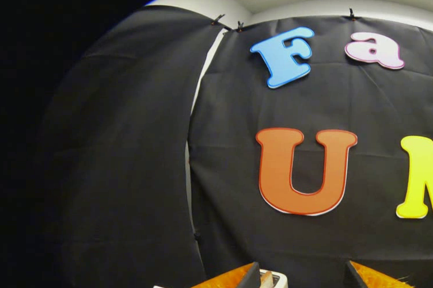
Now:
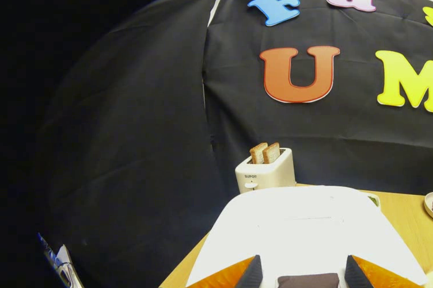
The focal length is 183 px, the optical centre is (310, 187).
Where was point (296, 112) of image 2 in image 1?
[297, 226]
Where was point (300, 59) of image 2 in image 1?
[306, 150]
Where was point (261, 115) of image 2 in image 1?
[254, 221]
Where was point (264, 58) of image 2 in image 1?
[261, 142]
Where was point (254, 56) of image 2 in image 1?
[250, 136]
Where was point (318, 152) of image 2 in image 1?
[320, 270]
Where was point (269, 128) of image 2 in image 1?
[264, 240]
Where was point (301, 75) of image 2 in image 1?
[305, 175]
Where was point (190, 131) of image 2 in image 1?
[173, 226]
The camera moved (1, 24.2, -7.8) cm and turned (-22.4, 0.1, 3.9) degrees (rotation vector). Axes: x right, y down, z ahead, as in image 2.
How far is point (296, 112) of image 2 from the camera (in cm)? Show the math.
Match in image 1: (297, 226)
Lens distortion: too large to triangulate
Estimated depth ≈ 66.7 cm
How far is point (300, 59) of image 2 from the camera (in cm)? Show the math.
Match in image 1: (306, 150)
Lens distortion: too large to triangulate
Estimated depth ≈ 55.9 cm
